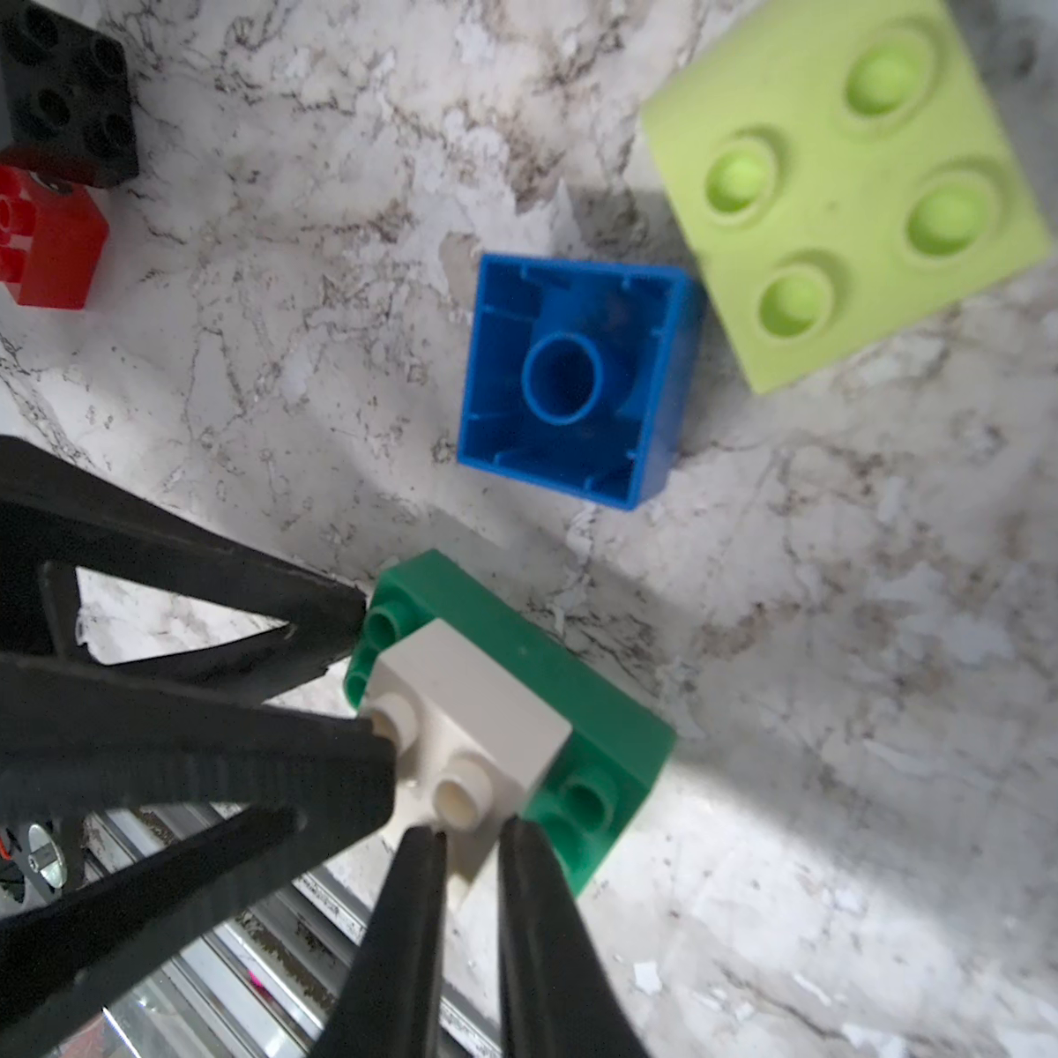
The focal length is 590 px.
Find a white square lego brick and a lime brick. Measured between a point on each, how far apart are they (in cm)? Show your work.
White square lego brick: at (480, 736), depth: about 9.2 cm
Lime brick: at (826, 137), depth: about 7.0 cm
Gap in the image plane: about 8.4 cm
Depth gap = 9.2 - 7.0 = 2.2 cm
Distance = sqrt(gap in the image plane^2 + depth gap^2) = sqrt(8.4^2 + 2.2^2) = 8.7 cm
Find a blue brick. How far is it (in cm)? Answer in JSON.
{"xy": [585, 336], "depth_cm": 9.0}
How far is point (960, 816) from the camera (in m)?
0.094
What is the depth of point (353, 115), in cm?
12.8
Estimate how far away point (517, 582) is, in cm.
12.9
